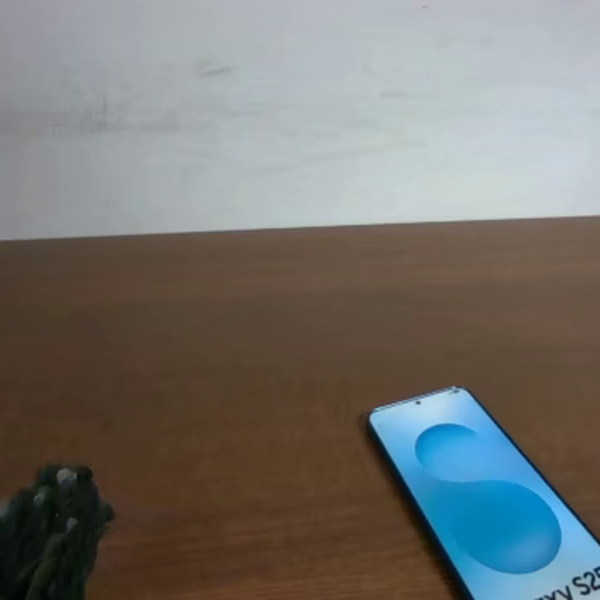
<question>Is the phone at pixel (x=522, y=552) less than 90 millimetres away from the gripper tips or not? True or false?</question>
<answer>false</answer>
